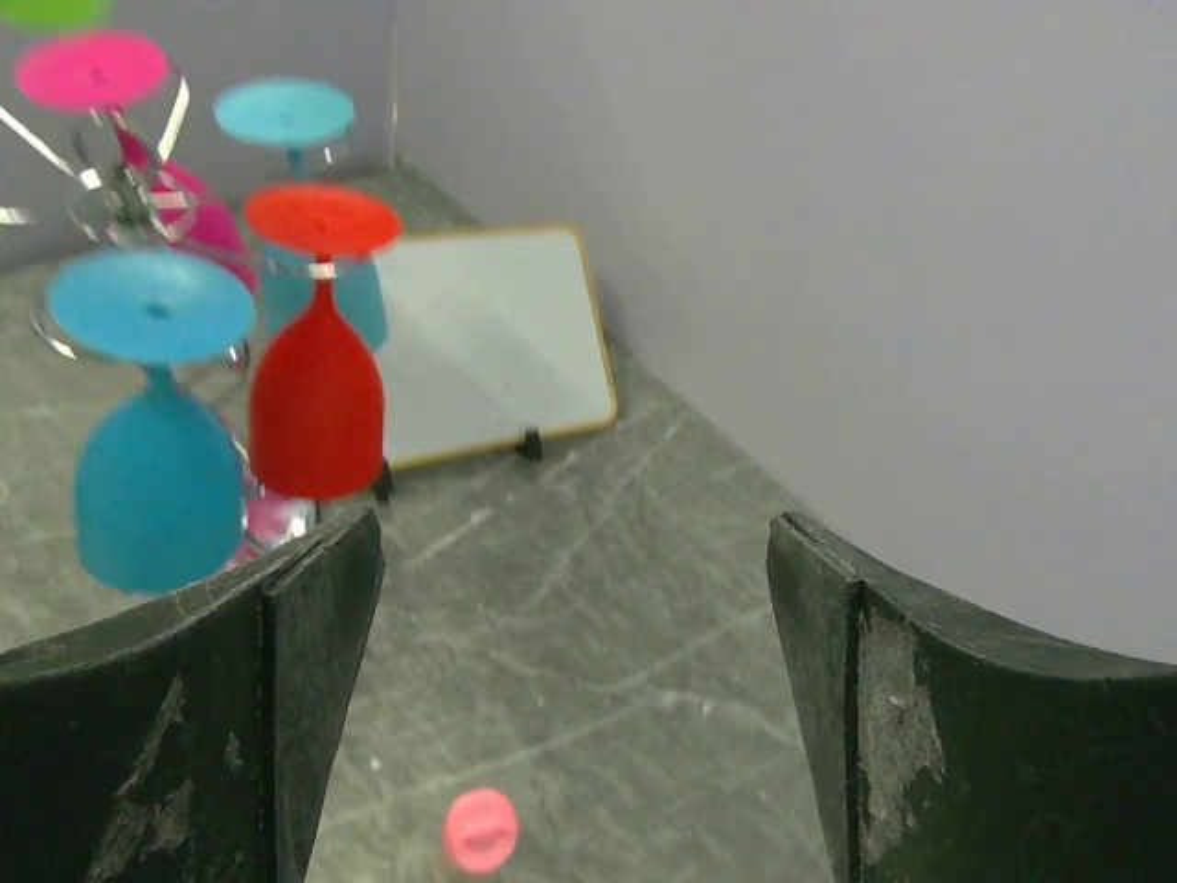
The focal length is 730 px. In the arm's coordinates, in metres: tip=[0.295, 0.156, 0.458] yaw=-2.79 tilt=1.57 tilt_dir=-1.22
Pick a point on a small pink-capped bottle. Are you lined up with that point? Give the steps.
Small pink-capped bottle: at (480, 837)
Going straight down, the gripper lands at: (460, 834)
Error right in the image ~ 0.011 m
Error up in the image ~ -0.001 m
Image right, in the arm's axes = (cos(yaw), sin(yaw)) = (cos(-2.79), sin(-2.79)) = (-0.939, -0.344)
Image up, in the arm's axes = (-sin(yaw), cos(yaw)) = (0.344, -0.939)
Move = error right * image right + error up * image up = 0.011 * (-0.939, -0.344) + (-0.001) * (0.344, -0.939) = (-0.011, -0.003) m
Target = tip + move = (0.295, 0.156) + (-0.011, -0.003) = (0.284, 0.153) m
Length of the move = sqrt((-0.011)**2 + (-0.003)**2) = 0.011 m
Lined up (within 0.02 m)? 0.011 < 0.02, so yes
